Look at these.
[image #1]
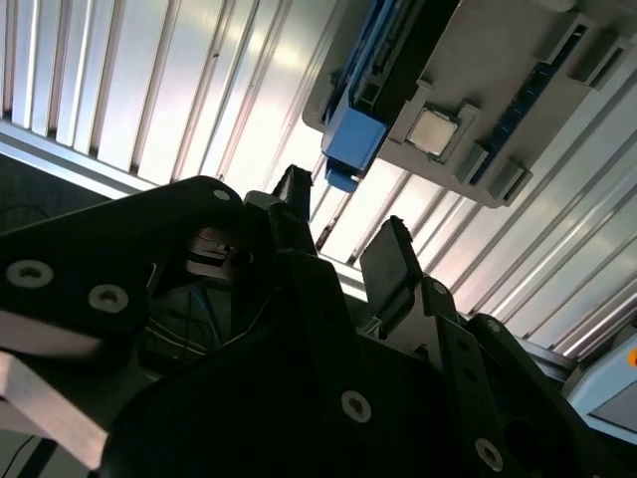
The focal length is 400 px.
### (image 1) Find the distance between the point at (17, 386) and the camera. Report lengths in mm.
66mm.

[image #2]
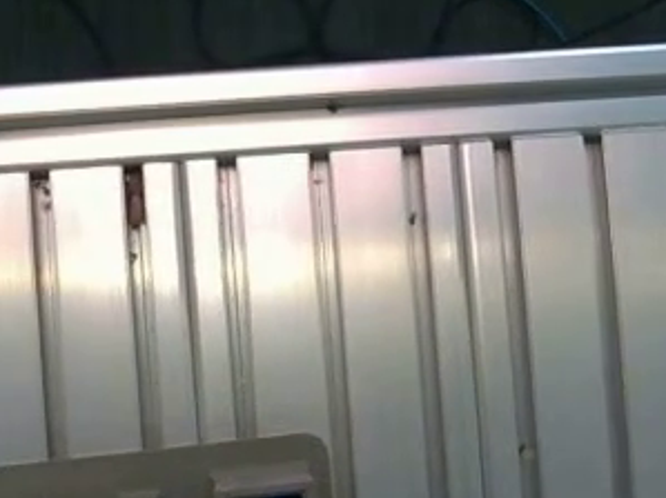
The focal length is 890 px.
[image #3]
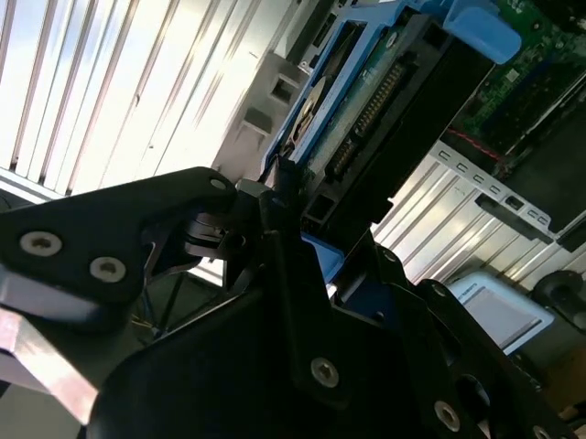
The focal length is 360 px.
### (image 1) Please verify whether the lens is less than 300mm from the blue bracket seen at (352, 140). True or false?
True.

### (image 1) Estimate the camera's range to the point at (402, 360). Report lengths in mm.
92mm.

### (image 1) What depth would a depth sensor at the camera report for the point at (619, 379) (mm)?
443mm.

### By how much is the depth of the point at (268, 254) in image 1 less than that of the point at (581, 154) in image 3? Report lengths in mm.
314mm.

